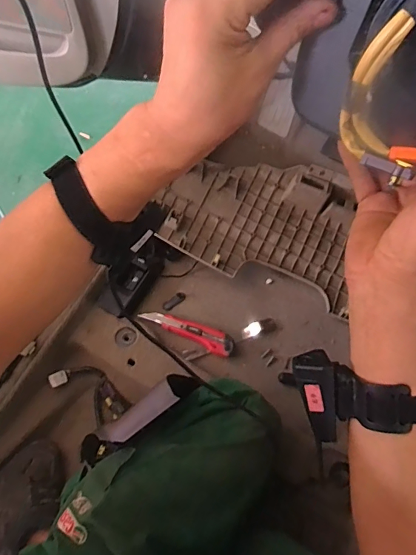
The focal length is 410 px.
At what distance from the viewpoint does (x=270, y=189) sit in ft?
2.715

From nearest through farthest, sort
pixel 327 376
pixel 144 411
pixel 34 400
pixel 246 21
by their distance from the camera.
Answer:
pixel 246 21, pixel 327 376, pixel 144 411, pixel 34 400

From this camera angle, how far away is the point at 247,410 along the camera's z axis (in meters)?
0.580

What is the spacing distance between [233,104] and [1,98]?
1198 mm

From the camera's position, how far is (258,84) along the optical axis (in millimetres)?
261

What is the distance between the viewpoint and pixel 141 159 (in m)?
0.277

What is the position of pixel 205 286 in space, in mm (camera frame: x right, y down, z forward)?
(-5, 19, 818)

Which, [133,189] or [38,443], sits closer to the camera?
[133,189]

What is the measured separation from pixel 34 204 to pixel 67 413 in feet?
1.879

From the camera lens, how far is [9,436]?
0.705 metres

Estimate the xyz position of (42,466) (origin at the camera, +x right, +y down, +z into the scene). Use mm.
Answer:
(-289, 329, 712)

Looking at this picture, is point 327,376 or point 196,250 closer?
point 327,376

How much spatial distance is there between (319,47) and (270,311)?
576 millimetres

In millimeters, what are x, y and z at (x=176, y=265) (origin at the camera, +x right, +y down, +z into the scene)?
(-65, -24, 831)

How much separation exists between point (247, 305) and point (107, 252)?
20.54 inches

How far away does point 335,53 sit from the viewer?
0.267 m

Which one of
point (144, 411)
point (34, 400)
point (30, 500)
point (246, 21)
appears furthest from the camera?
point (34, 400)

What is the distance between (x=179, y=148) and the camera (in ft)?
0.902

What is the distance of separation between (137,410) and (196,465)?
106 mm

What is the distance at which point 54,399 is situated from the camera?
0.745 m

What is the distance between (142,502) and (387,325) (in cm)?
38.1

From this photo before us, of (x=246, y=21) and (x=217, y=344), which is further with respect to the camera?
(x=217, y=344)

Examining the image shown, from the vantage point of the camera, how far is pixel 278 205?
2.710 feet
